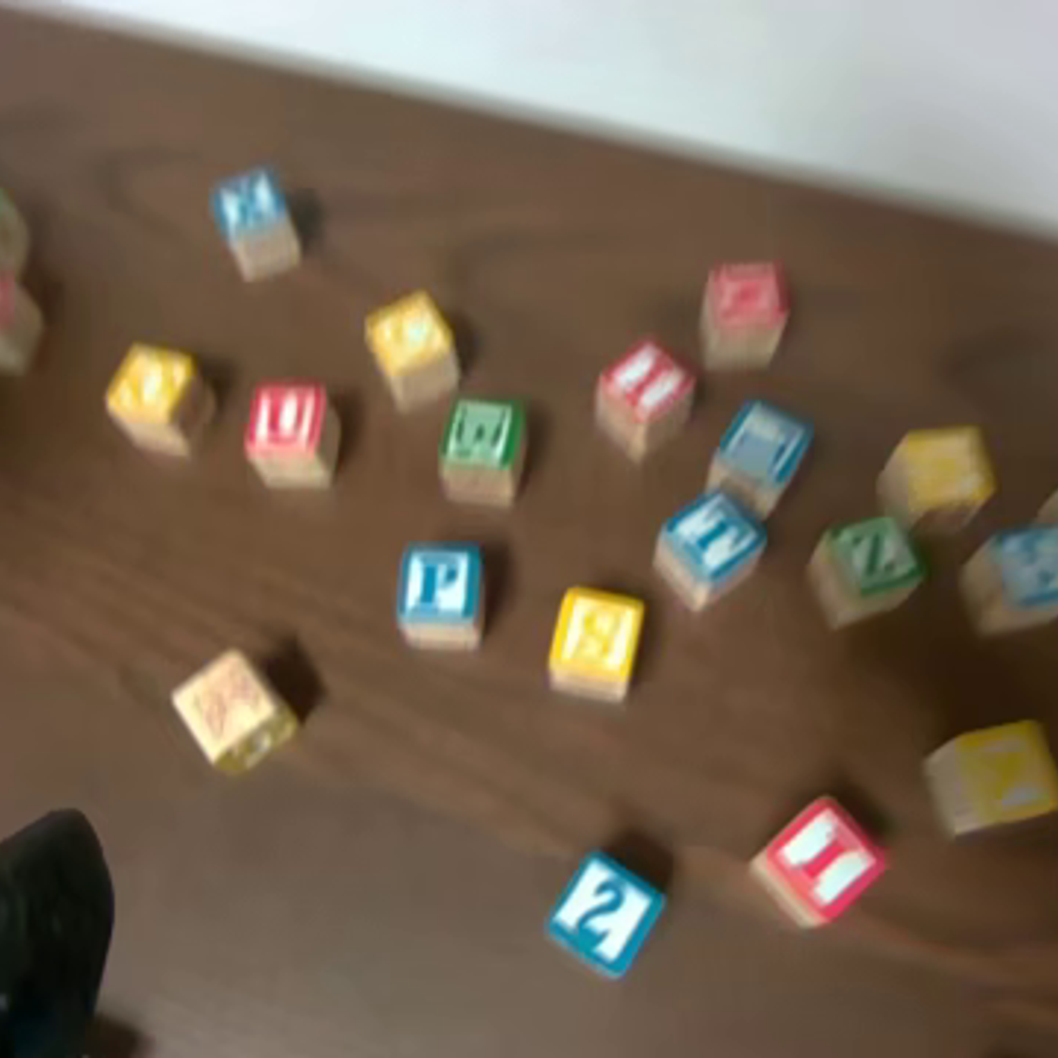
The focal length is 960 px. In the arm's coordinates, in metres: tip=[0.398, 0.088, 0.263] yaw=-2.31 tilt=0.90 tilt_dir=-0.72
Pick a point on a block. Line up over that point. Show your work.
Block: pixel (609, 909)
Where the gripper would land: (593, 970)
Gap right in the image ≈ 0.005 m
Gap up in the image ≈ 0.018 m
Image right, in the arm's axes = (cos(yaw), sin(yaw)) = (cos(-2.31), sin(-2.31)) = (-0.674, -0.739)
Image up, in the arm's axes = (-sin(yaw), cos(yaw)) = (0.739, -0.674)
Move = gap right * image right + gap up * image up = 0.005 * (-0.674, -0.739) + 0.018 * (0.739, -0.674) = (0.010, -0.016) m
Target = tip + move = (0.398, 0.088) + (0.010, -0.016) = (0.408, 0.072) m
Length of the move = sqrt(0.010^2 + (-0.016)^2) = 0.019 m
Lined up to begin with (within 0.02 m)? 0.019 < 0.02, so yes
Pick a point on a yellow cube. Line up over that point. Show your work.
Yellow cube: pixel (601, 618)
Where the gripper would land: (593, 970)
Gap right in the image ≈ 0.003 m
Gap up in the image ≈ 0.119 m
Image right, in the arm's axes = (cos(yaw), sin(yaw)) = (cos(-2.31), sin(-2.31)) = (-0.674, -0.739)
Image up, in the arm's axes = (-sin(yaw), cos(yaw)) = (0.739, -0.674)
Move = gap right * image right + gap up * image up = 0.003 * (-0.674, -0.739) + 0.119 * (0.739, -0.674) = (0.086, -0.082) m
Target = tip + move = (0.398, 0.088) + (0.086, -0.082) = (0.484, 0.006) m
Length of the move = sqrt(0.086^2 + (-0.082)^2) = 0.119 m
Lined up to begin with (within 0.02 m)? 0.119 >= 0.02, so no
